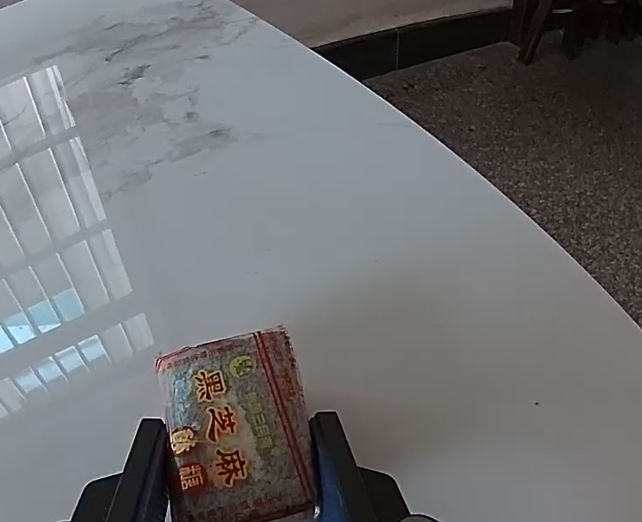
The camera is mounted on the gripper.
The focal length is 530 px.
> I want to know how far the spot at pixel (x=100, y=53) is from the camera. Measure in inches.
11.4in.
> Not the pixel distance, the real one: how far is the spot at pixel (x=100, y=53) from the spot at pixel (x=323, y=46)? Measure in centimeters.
119.0cm.
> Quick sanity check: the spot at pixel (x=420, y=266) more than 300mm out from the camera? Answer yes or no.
No.
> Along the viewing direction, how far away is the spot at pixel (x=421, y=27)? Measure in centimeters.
152.6cm.
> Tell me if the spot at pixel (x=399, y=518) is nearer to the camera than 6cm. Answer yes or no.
No.
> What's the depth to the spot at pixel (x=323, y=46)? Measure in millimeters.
1378mm.
